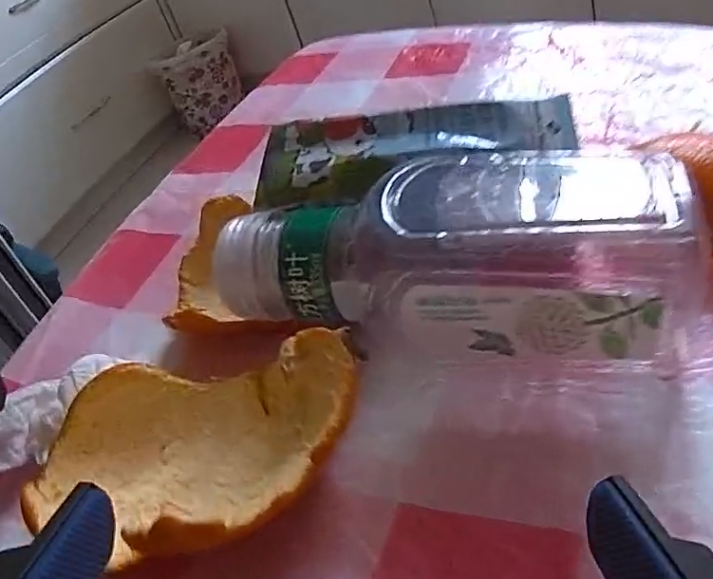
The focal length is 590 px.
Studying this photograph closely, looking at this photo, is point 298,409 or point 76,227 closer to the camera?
point 298,409

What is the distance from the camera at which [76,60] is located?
47.61 inches

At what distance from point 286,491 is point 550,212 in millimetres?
101

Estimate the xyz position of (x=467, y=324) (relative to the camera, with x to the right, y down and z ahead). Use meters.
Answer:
(0.032, 0.010, 0.167)

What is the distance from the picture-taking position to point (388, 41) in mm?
431

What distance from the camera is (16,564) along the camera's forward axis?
0.07 metres

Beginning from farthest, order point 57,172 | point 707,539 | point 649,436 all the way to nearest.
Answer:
point 57,172, point 649,436, point 707,539

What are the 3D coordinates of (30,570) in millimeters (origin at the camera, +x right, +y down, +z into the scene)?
(-52, 44, 74)

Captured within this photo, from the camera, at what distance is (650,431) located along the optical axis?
15.2 cm

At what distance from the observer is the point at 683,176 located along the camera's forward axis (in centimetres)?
14.8

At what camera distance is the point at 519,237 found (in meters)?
0.15

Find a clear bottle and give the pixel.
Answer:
(502,251)

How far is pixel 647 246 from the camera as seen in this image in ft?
0.46

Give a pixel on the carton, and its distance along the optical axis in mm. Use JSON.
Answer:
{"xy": [417, 135], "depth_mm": 200}

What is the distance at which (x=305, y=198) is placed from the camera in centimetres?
20.4

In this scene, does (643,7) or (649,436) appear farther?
(643,7)

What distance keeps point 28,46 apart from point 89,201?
1.365 ft

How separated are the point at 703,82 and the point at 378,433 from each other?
28.0 centimetres

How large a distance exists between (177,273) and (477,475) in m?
0.18
